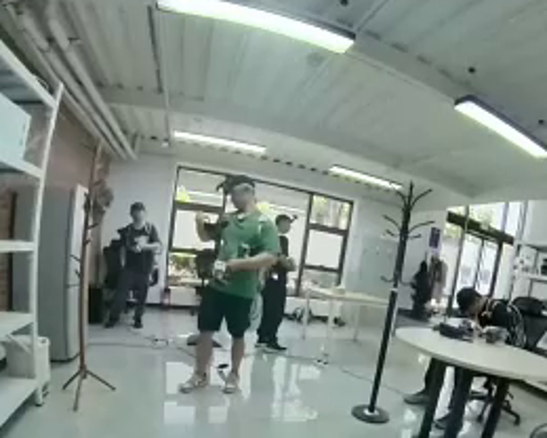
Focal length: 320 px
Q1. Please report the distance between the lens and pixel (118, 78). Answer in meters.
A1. 3.608 m

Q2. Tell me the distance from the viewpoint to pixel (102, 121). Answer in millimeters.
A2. 3858 mm

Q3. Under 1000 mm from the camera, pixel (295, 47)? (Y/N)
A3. N

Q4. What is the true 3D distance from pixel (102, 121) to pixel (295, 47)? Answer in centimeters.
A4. 240.5 cm

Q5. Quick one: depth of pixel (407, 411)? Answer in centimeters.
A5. 191.6 cm

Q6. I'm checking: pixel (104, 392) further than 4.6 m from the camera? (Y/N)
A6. N

